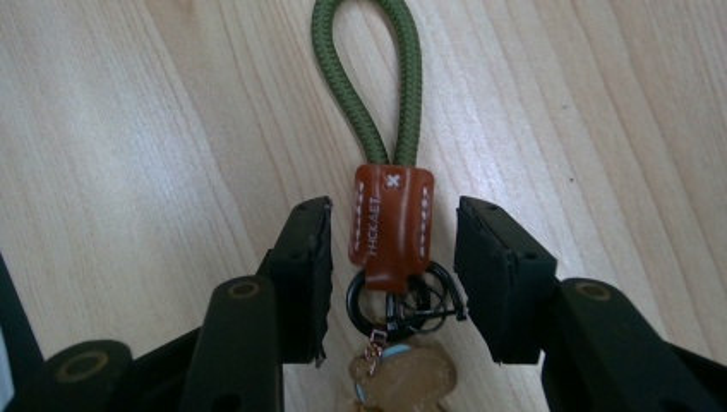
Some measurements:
### How far does the camera sit from the pale charm @ column 403, row 373 in centimetres? Leave out the unit.
12.3

### depth from camera for the keychain @ column 390, row 232
In centimetres, please. Leave out the unit.
11.5

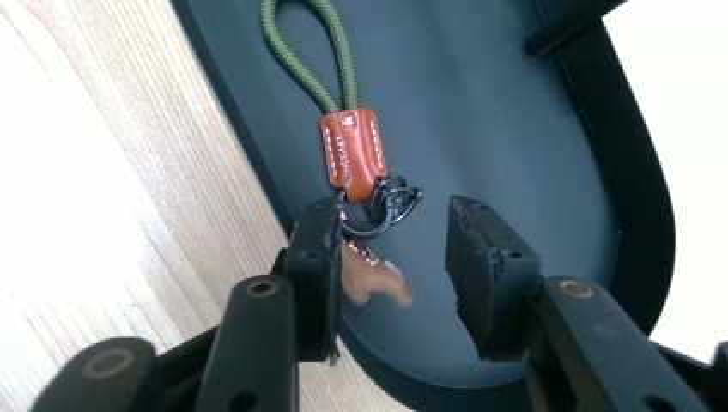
### How far does the camera sit from the black oval tray @ column 517, row 129 in centimetres? Leave out the unit.
18.1

### depth from camera for the keychain @ column 351, row 155
In centimetres, please. Leave out the unit.
16.4

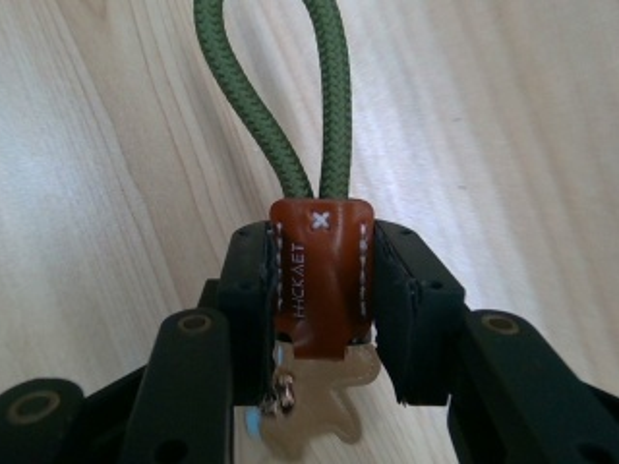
### How far does the camera sit from the spot at pixel column 459, row 182 in centimetres? Leave out the unit.
15.3

### depth from camera for the spot at pixel column 20, row 347
In centimetres, please. Leave out the unit.
14.9

